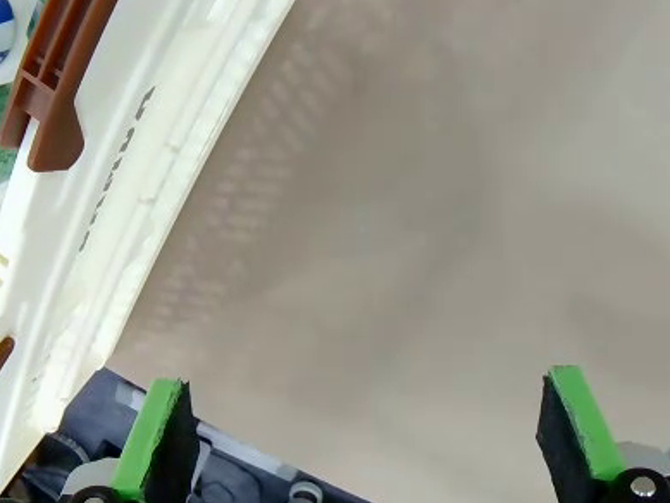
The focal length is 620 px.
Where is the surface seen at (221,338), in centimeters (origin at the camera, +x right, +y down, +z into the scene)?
(-7.1, 5.4, 38.4)

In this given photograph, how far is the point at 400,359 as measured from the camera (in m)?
0.372

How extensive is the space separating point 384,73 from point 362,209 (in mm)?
75

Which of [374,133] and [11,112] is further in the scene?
[374,133]

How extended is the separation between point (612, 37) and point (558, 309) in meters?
0.156

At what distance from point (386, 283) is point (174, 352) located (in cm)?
14.7

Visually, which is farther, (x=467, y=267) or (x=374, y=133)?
(x=467, y=267)

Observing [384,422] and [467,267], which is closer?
[467,267]

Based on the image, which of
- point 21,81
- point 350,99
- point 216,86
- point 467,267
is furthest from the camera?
point 467,267

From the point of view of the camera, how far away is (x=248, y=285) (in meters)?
0.367

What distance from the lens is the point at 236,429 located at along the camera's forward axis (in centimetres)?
41.1

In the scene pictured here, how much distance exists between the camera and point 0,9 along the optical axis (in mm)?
307

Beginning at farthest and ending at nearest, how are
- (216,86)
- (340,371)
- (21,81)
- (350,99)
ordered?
(340,371) → (350,99) → (216,86) → (21,81)

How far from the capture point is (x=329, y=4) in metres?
0.298

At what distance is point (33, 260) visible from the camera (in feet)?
0.532

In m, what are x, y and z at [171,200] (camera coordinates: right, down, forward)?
(-0.086, -0.026, 0.321)

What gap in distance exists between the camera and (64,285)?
0.662ft

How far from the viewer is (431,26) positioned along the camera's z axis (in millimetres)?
296

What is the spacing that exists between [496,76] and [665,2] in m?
0.100

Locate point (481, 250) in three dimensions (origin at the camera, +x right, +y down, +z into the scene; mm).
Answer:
(81, 0, 338)

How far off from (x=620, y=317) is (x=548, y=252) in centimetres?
6.5

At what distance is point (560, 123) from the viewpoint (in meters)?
0.305

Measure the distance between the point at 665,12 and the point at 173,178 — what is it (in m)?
0.267
